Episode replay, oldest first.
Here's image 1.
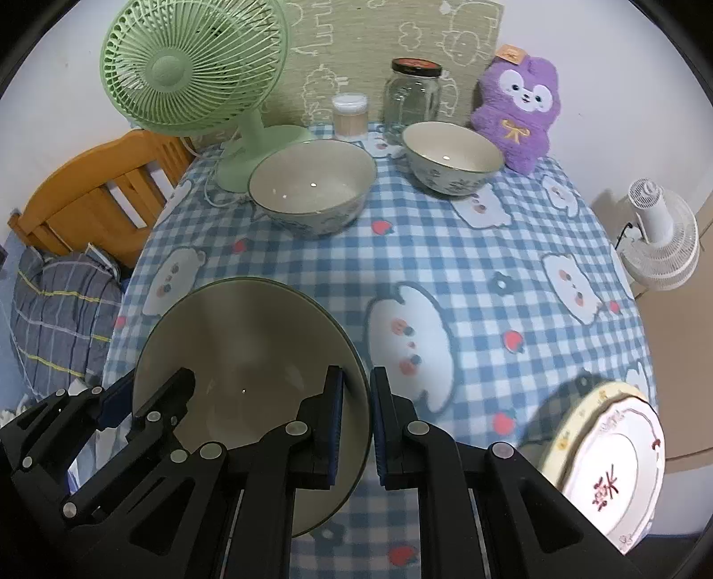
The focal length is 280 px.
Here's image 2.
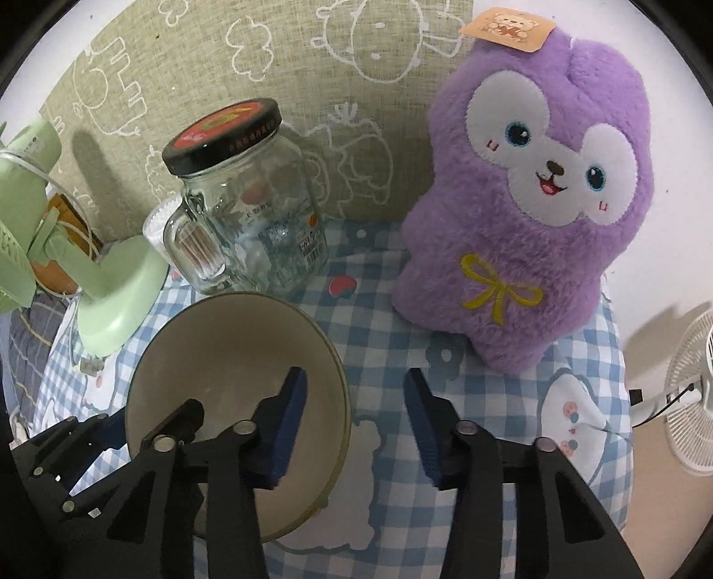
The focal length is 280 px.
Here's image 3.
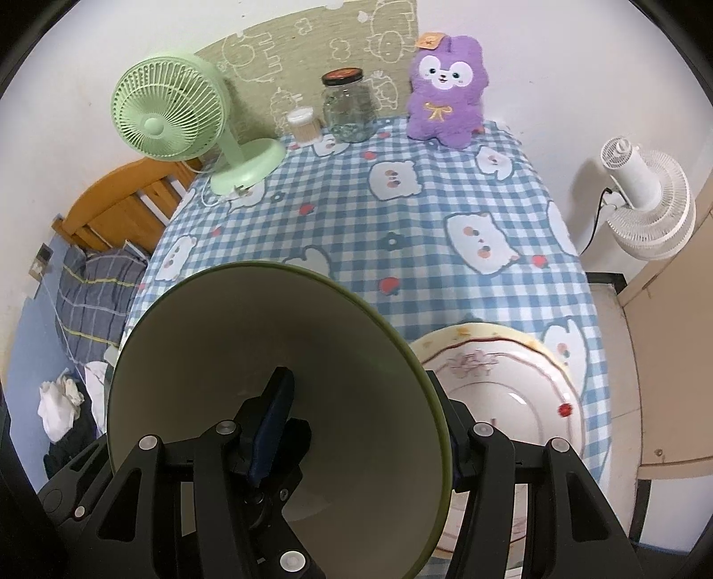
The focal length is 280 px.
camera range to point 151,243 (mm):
818
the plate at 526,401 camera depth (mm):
194
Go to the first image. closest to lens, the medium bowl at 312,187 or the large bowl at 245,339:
large bowl
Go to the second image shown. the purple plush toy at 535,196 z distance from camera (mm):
90
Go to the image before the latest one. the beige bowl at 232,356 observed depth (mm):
145
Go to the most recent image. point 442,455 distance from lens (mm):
60
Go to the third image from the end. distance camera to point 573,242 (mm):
287
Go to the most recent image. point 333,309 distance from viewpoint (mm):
82
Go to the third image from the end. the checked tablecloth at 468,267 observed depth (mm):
268
